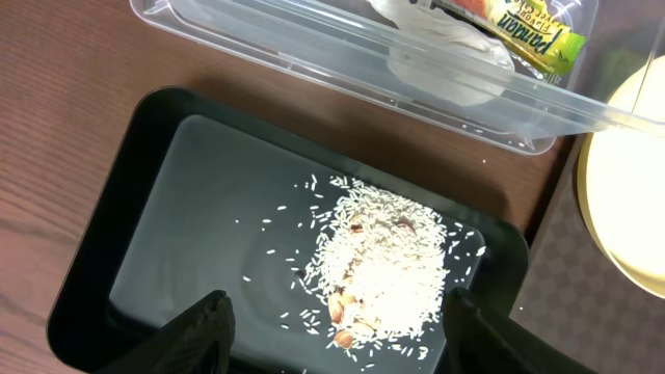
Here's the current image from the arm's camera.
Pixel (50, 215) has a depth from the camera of 244 mm.
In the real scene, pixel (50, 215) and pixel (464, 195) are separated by 307 mm, point to point.
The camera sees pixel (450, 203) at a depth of 237 mm.
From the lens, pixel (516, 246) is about 227 mm away.
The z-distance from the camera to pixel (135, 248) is 245 mm.
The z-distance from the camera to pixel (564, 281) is 260 mm.
